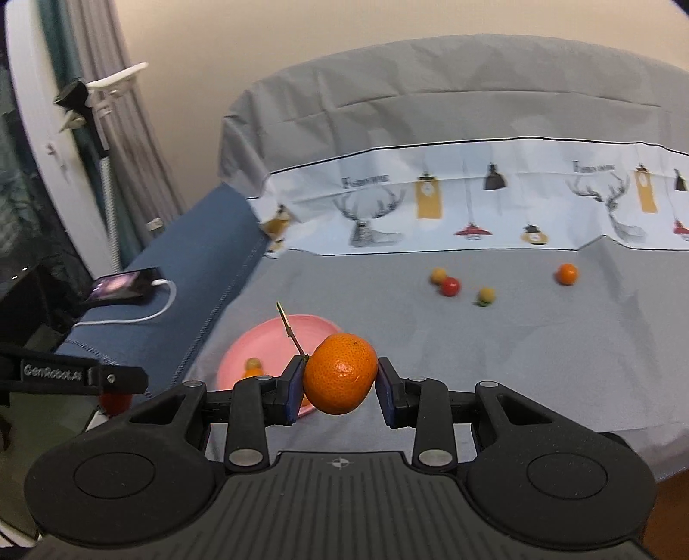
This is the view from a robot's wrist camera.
Q: How much further from the camera does the spot at <420, 262> appear to be than the spot at <266, 340> in cm? No need to be exact. Digits only.
A: 10
Q: How much further from the camera does the spot at <198, 157> appear to be than the spot at <227, 219> in cm? No need to be exact. Digits only.
A: 34
Q: How far off is the spot at <265, 273> from whoever took this picture in cm? No need to be exact. Digits only.
A: 67
Q: Say the depth of the spot at <538, 49>. (in cm) No need to be exact. Digits only.
A: 51
Q: Length of the straight line joining the spot at <198, 157> and the spot at <420, 262> in cm? No need to be exact. Digits only.
A: 89
Q: What's the camera's distance to the spot at <493, 150> in cm? No need to be exact. Digits only.
A: 66
